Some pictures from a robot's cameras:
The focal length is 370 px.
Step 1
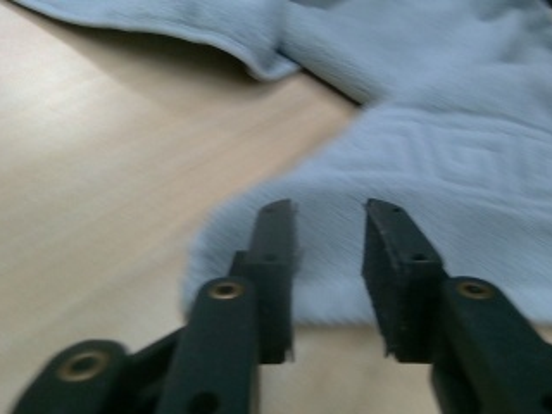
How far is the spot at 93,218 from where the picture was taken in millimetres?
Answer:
144 mm
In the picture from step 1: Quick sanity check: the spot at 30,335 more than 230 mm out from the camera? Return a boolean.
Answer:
false
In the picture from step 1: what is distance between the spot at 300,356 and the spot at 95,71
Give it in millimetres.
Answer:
169 mm
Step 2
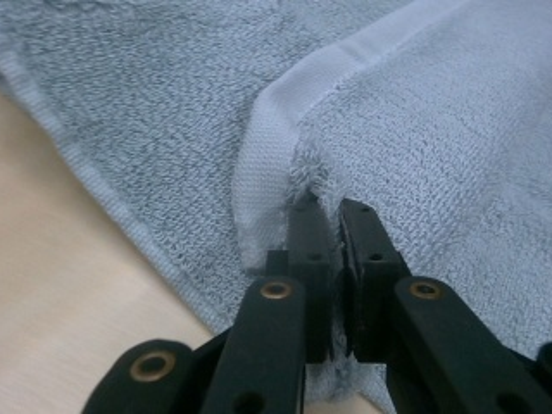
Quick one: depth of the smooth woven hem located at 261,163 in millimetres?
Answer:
115 mm
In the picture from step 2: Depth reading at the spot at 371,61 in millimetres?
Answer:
184 mm
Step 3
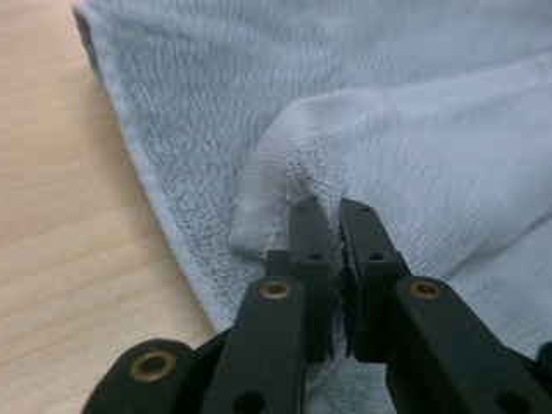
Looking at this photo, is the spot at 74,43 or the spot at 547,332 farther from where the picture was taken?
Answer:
the spot at 74,43
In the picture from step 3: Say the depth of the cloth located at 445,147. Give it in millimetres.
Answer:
162 mm
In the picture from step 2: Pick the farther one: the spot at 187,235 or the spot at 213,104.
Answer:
the spot at 213,104
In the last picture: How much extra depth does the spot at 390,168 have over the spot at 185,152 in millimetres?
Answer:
21 mm
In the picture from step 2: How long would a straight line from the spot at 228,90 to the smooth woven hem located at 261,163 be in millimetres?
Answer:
46 mm
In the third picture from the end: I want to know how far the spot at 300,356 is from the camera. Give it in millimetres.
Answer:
131 mm
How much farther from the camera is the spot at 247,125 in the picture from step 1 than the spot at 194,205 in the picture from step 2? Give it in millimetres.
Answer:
84 mm
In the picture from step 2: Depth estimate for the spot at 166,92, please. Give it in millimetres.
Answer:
133 mm
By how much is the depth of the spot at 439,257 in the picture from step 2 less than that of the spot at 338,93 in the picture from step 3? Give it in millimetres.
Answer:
40 mm
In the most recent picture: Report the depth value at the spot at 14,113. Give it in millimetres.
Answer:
140 mm
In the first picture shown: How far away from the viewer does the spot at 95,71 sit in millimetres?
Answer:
193 mm
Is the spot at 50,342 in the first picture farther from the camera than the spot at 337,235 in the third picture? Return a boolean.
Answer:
true
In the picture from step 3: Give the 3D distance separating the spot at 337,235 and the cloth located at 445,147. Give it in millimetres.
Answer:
94 mm
